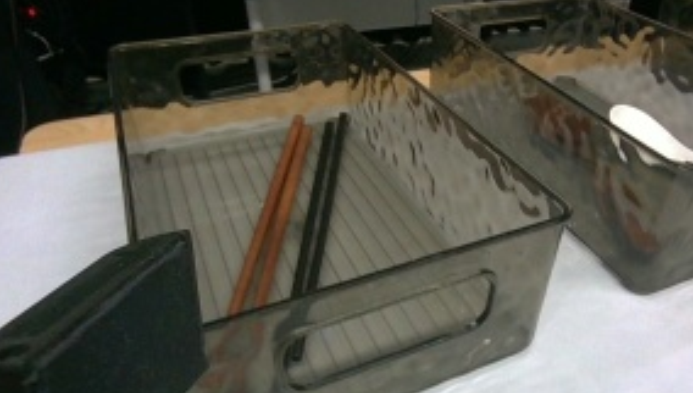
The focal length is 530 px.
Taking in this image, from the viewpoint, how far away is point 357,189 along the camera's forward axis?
34.5cm

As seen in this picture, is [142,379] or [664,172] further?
[664,172]

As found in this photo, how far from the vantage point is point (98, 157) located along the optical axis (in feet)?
1.312

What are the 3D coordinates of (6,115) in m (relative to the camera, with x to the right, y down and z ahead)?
(-0.784, -0.183, 1.346)

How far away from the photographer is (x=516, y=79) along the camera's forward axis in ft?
1.052

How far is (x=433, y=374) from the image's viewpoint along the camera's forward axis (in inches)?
8.51

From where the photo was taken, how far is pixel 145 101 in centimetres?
37.7

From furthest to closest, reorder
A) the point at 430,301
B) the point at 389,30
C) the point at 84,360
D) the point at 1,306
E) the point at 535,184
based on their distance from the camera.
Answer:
the point at 389,30
the point at 1,306
the point at 430,301
the point at 535,184
the point at 84,360

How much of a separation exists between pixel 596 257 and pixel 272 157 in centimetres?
22.5

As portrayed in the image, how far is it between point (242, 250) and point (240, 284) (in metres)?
0.034

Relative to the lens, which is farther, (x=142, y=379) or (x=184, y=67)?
(x=184, y=67)

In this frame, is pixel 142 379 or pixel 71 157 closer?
pixel 142 379

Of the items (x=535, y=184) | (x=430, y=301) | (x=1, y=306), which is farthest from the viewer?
(x=1, y=306)

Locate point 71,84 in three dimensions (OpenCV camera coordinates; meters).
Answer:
(-0.843, -0.344, 1.780)

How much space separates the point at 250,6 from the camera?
1.695 meters

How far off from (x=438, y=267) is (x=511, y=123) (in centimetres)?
18.9

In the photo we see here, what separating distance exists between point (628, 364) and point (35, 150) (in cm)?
44.9

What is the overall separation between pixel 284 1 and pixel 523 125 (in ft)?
5.088

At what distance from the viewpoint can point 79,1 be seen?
68.20 inches

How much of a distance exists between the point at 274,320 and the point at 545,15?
391 mm

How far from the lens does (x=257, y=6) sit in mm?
1707

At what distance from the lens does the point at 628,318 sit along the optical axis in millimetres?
245

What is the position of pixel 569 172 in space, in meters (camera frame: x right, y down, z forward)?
(0.127, -0.014, 0.289)
